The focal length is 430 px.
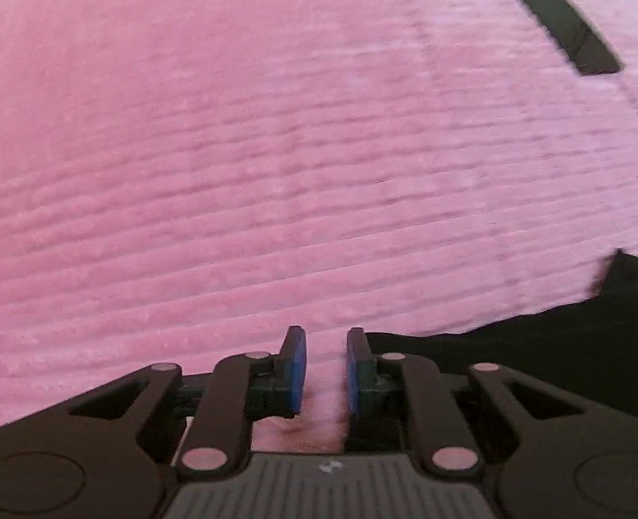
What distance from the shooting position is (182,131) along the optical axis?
0.950ft

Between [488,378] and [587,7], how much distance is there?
0.528 metres

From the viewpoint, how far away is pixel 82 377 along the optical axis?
0.224m

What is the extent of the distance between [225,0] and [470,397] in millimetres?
405

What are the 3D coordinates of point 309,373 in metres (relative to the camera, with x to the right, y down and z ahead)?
(-0.006, 0.061, 0.226)

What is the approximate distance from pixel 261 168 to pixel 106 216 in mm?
112

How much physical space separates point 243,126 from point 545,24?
0.333 metres

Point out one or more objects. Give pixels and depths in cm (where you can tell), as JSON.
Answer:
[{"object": "pink ribbed blanket", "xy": [223, 153], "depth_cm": 28.1}, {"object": "black garment", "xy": [625, 326]}]

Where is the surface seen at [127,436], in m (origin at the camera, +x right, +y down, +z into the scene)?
(-0.034, 0.031, 0.066)

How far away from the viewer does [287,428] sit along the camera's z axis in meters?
0.211

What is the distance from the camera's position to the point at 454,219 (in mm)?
262

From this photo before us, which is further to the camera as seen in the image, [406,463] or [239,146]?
[239,146]

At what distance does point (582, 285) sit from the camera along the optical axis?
244mm

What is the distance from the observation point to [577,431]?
0.063 meters

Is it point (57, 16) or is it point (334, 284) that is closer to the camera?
point (334, 284)

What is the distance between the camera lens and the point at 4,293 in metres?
0.243

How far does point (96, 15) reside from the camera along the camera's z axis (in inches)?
13.94

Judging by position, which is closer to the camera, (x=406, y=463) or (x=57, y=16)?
(x=406, y=463)
